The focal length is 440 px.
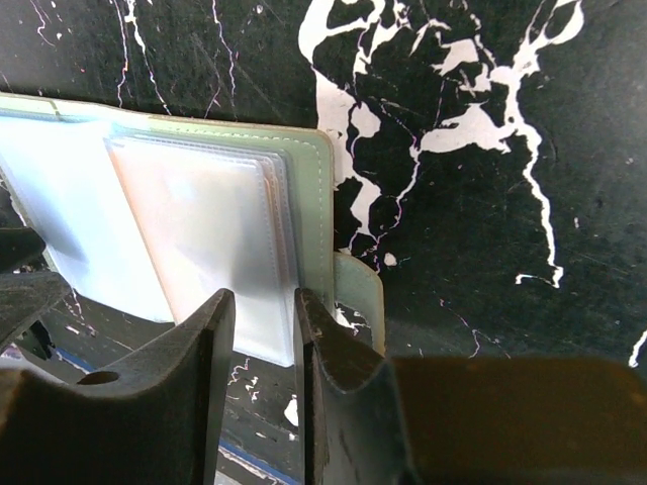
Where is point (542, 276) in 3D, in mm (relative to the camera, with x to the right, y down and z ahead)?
(55, 9, 117)

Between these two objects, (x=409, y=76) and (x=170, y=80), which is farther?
(x=170, y=80)

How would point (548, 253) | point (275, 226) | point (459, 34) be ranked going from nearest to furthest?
1. point (459, 34)
2. point (548, 253)
3. point (275, 226)

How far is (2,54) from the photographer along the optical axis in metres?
0.144

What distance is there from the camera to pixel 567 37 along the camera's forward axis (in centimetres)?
8.4

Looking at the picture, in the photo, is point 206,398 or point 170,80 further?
point 170,80

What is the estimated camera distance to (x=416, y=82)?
99 millimetres

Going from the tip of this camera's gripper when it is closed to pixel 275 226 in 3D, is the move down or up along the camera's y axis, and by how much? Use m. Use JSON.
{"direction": "up", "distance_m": 0.024}

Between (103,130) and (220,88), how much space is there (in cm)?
5.3

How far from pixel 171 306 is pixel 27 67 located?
0.108 m

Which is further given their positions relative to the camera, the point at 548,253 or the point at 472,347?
the point at 472,347

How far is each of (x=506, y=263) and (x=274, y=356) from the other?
0.104 metres

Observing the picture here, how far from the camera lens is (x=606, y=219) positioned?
4.00 inches

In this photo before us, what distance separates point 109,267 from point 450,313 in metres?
0.151

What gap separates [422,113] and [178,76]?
0.069m

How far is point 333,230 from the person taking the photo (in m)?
0.132

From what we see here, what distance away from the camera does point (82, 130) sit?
5.80 inches

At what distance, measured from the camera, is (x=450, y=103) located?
9.9 cm

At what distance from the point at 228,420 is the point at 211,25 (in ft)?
0.763

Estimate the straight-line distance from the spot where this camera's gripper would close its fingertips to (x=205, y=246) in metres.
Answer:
0.029

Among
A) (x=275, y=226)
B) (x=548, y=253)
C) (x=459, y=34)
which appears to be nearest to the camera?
(x=459, y=34)

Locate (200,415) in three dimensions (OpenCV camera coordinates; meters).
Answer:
(-0.025, 0.036, 0.087)

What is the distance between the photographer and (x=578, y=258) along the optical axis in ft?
0.360

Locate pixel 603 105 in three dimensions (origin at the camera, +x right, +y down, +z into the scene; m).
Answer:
(0.053, -0.026, 0.089)

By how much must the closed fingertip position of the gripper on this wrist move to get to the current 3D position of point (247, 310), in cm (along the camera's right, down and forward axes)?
(-0.9, 0.7, 2.1)

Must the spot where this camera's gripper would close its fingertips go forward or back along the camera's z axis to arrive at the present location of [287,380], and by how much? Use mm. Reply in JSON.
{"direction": "forward", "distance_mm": 54}

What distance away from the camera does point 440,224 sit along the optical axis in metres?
0.119
